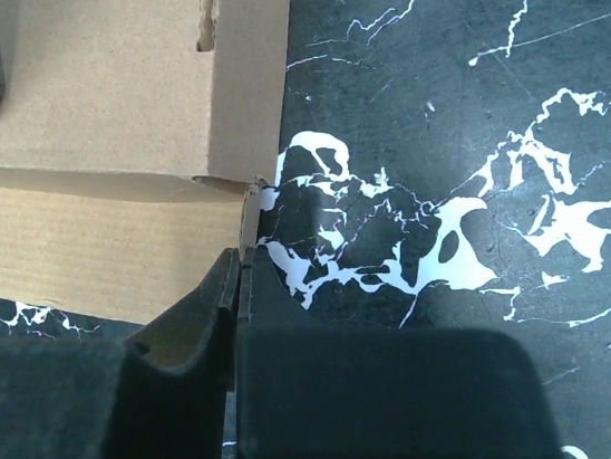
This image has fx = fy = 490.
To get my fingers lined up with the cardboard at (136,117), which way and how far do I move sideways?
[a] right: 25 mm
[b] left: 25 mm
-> [b]
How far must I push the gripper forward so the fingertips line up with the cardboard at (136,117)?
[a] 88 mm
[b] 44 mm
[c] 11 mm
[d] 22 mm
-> [c]
